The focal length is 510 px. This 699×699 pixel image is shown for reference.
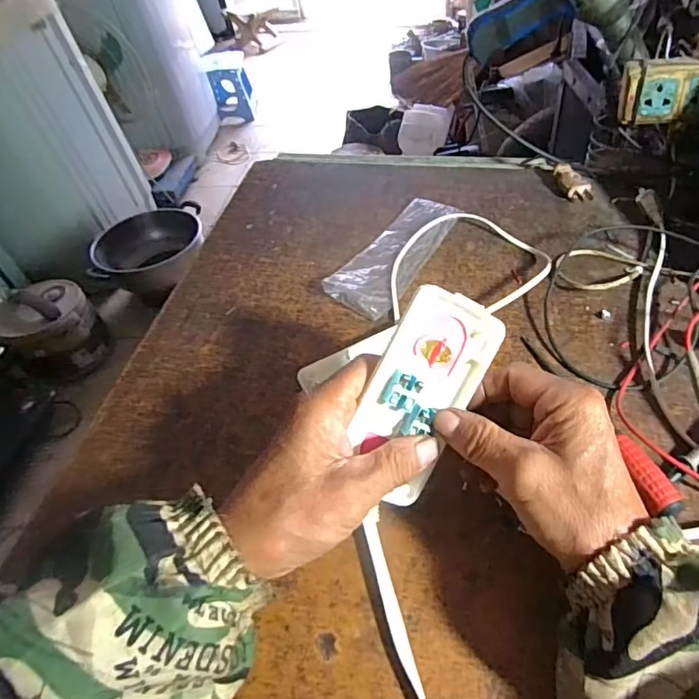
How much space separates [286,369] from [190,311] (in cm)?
12.1

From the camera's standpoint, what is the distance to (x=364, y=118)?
2066 mm

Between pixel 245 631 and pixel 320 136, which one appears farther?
pixel 320 136

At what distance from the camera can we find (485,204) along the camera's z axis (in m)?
0.557

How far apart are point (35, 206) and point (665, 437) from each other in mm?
1645

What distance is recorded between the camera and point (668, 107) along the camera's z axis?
450 millimetres

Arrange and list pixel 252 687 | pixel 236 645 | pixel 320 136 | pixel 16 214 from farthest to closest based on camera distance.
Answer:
pixel 320 136, pixel 16 214, pixel 252 687, pixel 236 645

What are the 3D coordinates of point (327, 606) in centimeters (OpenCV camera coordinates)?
(-0.9, 14.8, 31.1)

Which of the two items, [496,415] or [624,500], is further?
[496,415]

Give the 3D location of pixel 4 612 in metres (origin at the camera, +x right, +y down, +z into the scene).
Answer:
(-0.138, 0.107, 0.239)

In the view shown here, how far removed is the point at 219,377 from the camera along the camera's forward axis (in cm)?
43.1

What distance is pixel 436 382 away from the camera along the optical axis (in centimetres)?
30.5

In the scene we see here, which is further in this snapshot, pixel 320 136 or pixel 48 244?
pixel 320 136

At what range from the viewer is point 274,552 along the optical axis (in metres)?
0.259

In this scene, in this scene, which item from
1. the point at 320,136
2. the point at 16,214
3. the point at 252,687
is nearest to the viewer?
the point at 252,687

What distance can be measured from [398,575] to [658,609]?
149mm

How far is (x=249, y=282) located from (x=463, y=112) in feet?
5.702

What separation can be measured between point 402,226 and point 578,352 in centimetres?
22.8

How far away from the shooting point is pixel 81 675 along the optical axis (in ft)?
0.752

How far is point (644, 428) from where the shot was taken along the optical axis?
355mm

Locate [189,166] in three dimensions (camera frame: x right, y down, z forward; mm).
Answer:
(-647, -779, 2219)

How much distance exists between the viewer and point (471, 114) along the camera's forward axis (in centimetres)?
188.6

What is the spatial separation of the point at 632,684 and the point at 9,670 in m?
0.260
